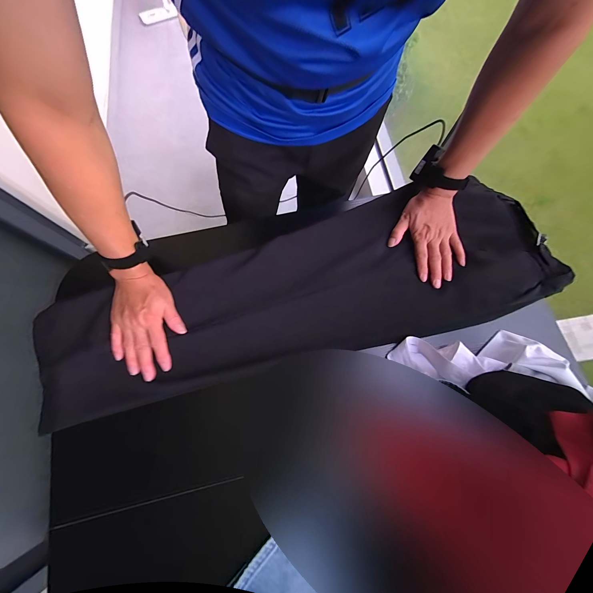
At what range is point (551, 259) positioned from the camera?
478 millimetres

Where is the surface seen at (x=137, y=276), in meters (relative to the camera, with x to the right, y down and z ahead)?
(-0.268, -0.033, 0.435)

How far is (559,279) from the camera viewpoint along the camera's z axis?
470 millimetres

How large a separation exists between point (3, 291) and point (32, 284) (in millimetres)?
148

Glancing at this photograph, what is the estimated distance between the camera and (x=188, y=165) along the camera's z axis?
1.640 meters

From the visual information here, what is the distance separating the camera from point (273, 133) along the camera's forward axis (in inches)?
18.18

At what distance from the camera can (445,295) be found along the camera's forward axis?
48.6 centimetres

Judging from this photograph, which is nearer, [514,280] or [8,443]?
[514,280]

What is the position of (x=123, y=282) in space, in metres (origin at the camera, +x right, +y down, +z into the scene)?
(-0.289, -0.024, 0.432)

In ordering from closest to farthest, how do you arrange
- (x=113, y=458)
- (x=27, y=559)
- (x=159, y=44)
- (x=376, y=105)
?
1. (x=376, y=105)
2. (x=113, y=458)
3. (x=27, y=559)
4. (x=159, y=44)

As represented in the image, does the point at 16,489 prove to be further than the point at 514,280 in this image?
Yes

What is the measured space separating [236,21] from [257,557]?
679 millimetres

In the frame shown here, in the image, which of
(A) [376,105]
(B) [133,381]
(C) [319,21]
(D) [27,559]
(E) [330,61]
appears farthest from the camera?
(D) [27,559]

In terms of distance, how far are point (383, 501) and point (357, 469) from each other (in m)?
0.078

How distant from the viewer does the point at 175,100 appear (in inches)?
65.07

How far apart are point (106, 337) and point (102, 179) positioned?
0.884ft

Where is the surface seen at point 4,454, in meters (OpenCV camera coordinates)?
(-1.790, 0.966, 1.583)

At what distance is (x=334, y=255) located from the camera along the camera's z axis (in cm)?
53.3

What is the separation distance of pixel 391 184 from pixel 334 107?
0.911m

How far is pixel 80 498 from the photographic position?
56.8 centimetres

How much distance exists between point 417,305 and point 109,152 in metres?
0.521

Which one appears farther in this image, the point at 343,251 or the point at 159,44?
the point at 159,44

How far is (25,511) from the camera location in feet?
5.396
